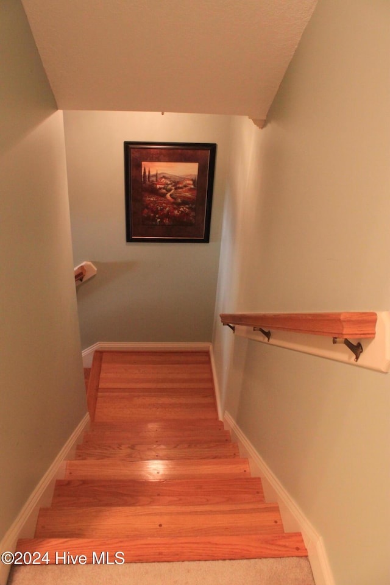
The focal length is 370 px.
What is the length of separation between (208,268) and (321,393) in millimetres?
2760

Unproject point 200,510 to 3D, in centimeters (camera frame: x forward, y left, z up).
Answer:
(160, -3, -95)

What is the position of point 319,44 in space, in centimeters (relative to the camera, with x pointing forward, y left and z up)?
(122, -41, 83)

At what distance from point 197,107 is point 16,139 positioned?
2.90 feet

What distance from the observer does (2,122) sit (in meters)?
1.19

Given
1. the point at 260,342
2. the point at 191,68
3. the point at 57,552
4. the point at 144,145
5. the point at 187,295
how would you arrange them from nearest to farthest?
the point at 57,552 < the point at 191,68 < the point at 260,342 < the point at 144,145 < the point at 187,295

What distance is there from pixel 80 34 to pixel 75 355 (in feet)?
5.51

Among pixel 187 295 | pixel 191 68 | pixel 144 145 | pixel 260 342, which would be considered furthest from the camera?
pixel 187 295

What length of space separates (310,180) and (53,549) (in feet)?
5.10

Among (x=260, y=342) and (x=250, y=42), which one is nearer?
(x=250, y=42)

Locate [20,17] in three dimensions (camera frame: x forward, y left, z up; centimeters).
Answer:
(128, 61, 96)

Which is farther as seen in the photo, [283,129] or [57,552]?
[283,129]

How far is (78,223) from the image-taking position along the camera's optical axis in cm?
352

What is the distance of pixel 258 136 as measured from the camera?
6.84ft

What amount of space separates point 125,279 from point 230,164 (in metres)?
1.56

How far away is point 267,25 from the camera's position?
136 centimetres

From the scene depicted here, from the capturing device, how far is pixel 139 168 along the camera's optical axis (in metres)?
3.34

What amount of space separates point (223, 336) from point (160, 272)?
100 cm

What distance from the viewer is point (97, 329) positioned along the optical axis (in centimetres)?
414

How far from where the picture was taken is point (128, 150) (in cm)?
326

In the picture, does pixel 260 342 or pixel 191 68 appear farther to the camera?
pixel 260 342

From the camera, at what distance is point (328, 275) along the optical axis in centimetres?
114

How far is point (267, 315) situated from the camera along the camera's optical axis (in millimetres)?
1517
